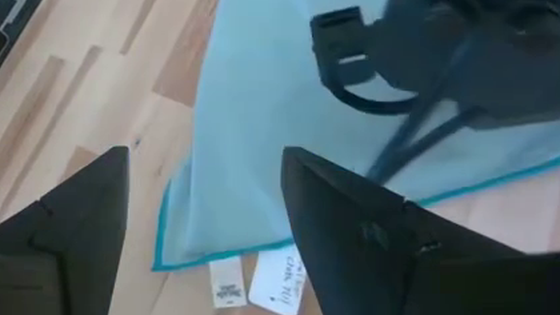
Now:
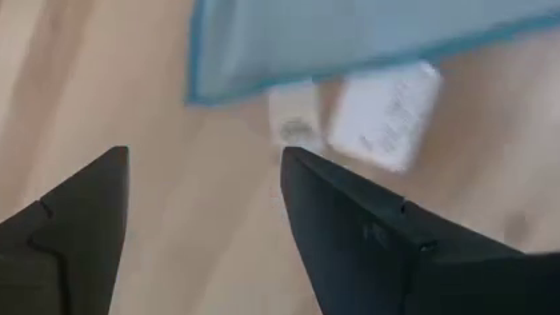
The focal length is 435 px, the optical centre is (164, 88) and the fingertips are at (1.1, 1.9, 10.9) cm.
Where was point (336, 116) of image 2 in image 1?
[252, 281]
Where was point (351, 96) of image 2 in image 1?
[262, 268]
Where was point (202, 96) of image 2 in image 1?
[164, 265]
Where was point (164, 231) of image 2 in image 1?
out of view
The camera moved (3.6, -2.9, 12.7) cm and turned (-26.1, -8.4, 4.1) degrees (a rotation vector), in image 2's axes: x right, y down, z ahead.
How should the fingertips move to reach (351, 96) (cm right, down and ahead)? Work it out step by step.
In image 1: (262, 268)
Lens distortion: small
Without the rotation = (262, 268) rotated by (26.1, 8.4, -4.1) degrees = (328, 54)
Shift in y = 54 - 96 = -42 px
Pixels from centre = 54 - 88 = -34 px
Depth = (focal length * move down - pixels from centre * move ahead) / shift = (435 * (-2.9) - (-34) * 12.7) / (-42) = (-1261.5 - (-431.8)) / (-42) = -829.7 / (-42) = 19.8 cm
Right of the camera = (x - centre x) * depth / focal length = (351 - 164) * 19.8 / 435 = 8.5 cm
Down from the camera = (y - centre y) * depth / focal length = (96 - 88) * 19.8 / 435 = 0.4 cm
Offset = (right, down, depth) - fingertips = (8.5, 0.4, 19.8) - (1.1, 1.9, 10.9) = (7.4, -1.5, 8.9) cm
Between the fingers? no
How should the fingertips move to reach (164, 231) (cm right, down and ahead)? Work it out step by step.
In image 1: out of view, so can't triangulate
Estimated depth ~ 25.3 cm
Right of the camera = (x - centre x) * depth / focal length = (164 - 164) * 25.3 / 435 = 0.0 cm
Down from the camera = (y - centre y) * depth / focal length = (231 - 88) * 25.3 / 435 = 8.3 cm
Offset = (right, down, depth) - fingertips = (0.0, 8.3, 25.3) - (1.1, 1.9, 10.9) = (-1.1, 6.4, 14.4) cm
Between the fingers? no
